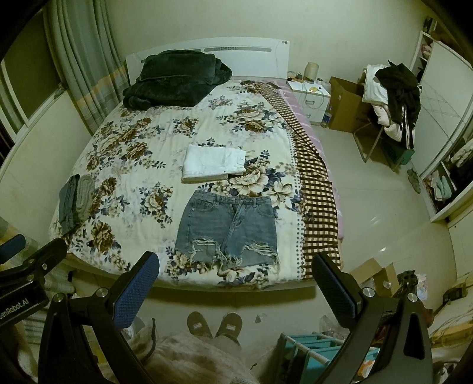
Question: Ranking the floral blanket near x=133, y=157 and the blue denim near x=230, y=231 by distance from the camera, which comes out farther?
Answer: the floral blanket

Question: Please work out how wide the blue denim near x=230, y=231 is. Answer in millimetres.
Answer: 475 mm

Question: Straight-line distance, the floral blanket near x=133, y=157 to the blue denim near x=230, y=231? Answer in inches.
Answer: 33.2 in

